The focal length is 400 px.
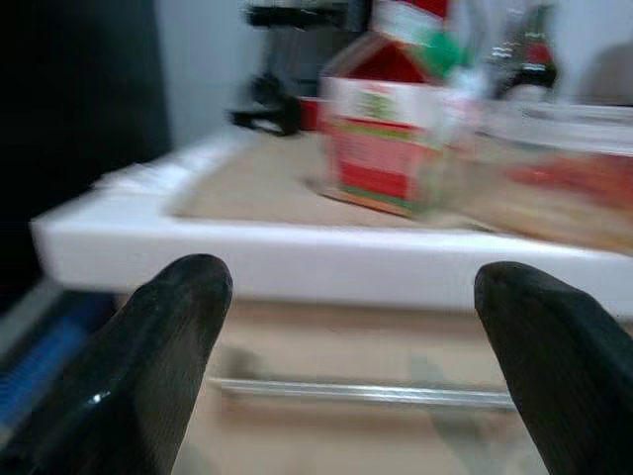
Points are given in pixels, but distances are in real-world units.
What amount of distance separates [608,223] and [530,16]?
0.531 meters

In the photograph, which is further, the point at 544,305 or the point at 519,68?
the point at 519,68

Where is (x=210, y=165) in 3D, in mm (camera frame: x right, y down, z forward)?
(-96, -62, 351)

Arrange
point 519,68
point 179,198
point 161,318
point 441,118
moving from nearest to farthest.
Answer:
point 161,318, point 441,118, point 179,198, point 519,68

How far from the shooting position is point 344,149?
245 mm

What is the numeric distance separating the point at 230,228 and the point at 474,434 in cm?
20.8

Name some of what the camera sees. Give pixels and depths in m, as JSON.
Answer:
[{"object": "carton", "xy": [386, 129], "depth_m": 0.221}]

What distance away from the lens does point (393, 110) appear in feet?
0.707

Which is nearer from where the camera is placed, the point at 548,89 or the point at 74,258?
the point at 74,258

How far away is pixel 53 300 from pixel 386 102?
235 millimetres

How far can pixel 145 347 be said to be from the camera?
6.2cm

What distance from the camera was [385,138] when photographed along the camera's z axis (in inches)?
8.80

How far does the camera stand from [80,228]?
0.690 ft

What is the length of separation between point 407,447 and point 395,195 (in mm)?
171

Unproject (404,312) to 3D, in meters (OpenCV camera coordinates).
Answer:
(0.047, 0.042, 0.225)

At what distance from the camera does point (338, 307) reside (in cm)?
22.5

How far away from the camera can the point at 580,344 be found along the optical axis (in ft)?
0.208

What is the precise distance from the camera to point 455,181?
8.71 inches
